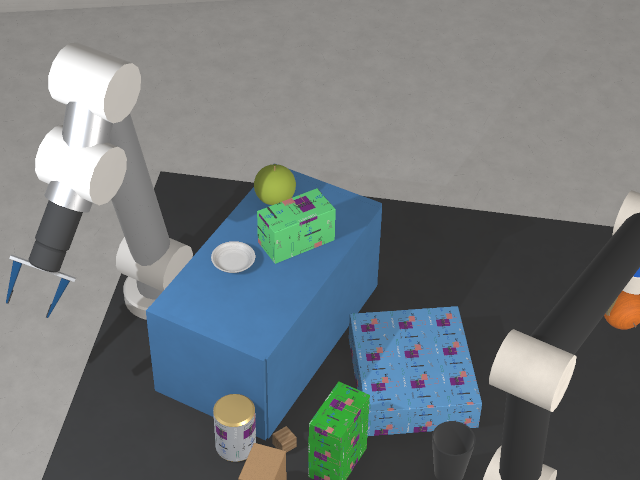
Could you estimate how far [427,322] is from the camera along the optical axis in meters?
2.547

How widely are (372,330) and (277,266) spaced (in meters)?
0.236

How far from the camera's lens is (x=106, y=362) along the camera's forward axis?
8.391 ft

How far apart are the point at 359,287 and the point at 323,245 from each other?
0.560 ft

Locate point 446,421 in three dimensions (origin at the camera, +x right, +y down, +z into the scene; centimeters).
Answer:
(23.2, 33.3, 243.2)

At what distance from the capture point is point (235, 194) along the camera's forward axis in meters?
2.907

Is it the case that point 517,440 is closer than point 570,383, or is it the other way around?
point 517,440

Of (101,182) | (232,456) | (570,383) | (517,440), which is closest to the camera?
(517,440)

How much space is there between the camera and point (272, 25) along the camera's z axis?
16.275 feet

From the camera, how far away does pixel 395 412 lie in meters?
2.397

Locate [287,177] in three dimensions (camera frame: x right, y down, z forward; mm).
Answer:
(-62, -119, 2514)

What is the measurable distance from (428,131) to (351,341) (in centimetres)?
207.1

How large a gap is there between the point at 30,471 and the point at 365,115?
5.795 ft

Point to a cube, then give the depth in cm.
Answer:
(284, 439), 239.2 cm

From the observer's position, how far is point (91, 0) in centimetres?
500.5

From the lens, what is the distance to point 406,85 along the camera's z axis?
470.9cm

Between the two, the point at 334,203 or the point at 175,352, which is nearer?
the point at 175,352

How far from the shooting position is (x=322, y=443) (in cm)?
228.2
